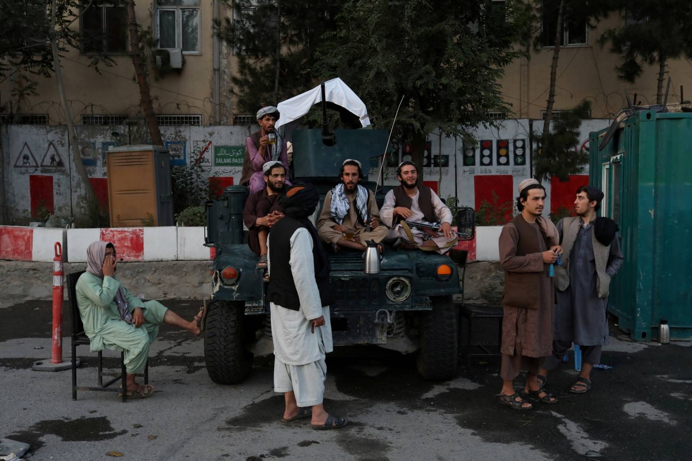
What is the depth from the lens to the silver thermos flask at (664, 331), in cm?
790.2
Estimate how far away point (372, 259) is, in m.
5.93
